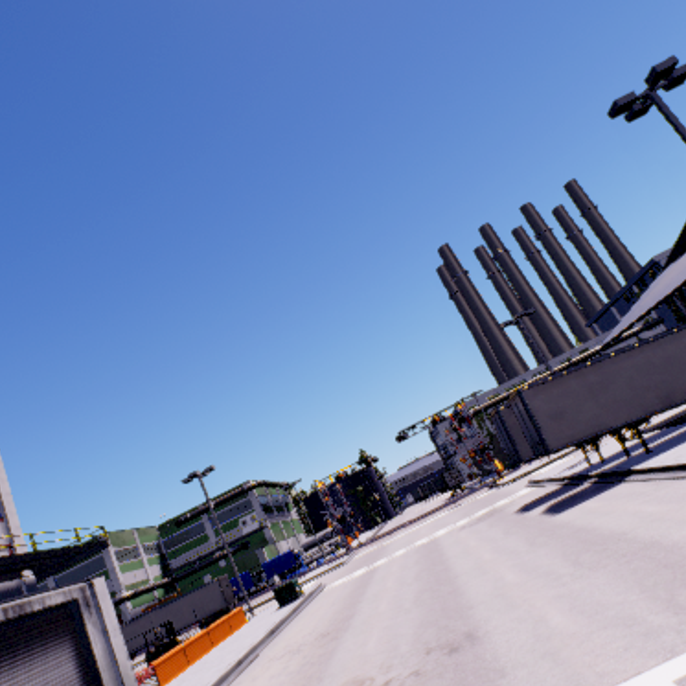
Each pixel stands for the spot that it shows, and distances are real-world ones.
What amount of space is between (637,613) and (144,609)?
74.5 meters

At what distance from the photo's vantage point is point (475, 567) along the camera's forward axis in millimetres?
18316

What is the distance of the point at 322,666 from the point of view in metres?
14.7

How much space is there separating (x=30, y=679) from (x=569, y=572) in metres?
16.4

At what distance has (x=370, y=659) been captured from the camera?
13.1m

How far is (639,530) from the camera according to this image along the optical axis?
1303 centimetres

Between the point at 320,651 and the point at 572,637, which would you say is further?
the point at 320,651

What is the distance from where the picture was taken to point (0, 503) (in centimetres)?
3200

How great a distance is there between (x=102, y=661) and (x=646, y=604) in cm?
1982

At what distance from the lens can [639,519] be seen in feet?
46.2

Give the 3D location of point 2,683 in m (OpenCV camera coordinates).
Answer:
(-9.97, 9.93, 16.85)

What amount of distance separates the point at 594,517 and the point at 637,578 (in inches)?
296

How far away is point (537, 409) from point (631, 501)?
7248 mm

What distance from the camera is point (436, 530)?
3977 cm

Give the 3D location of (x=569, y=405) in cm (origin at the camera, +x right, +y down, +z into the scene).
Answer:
(883, 246, 2370)

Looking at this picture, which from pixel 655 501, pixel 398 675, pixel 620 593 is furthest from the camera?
pixel 655 501

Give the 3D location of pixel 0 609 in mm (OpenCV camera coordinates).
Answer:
(-10524, 8178, 17655)

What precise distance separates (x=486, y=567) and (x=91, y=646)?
1440 centimetres

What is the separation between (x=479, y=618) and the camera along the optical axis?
12094mm

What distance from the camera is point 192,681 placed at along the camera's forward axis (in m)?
21.4

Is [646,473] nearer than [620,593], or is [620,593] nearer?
[620,593]

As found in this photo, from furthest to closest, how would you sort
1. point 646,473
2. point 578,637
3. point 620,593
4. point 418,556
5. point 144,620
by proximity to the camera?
point 144,620
point 418,556
point 646,473
point 620,593
point 578,637

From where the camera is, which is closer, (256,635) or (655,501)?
(655,501)
